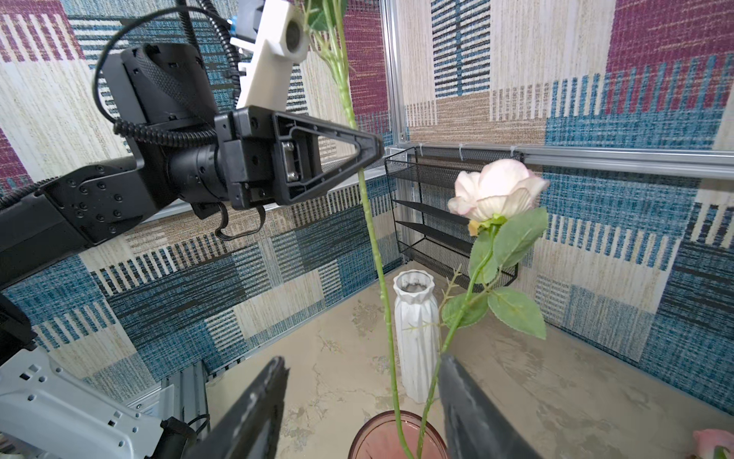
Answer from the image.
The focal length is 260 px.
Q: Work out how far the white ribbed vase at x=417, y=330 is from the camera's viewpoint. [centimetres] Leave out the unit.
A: 43.0
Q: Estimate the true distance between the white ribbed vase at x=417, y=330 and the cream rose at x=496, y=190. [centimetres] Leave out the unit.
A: 27.0
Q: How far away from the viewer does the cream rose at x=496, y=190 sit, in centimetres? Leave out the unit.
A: 24.5
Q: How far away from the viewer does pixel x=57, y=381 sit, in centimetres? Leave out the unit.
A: 29.5
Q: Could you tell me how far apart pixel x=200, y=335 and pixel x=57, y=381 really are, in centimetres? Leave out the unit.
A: 39.5
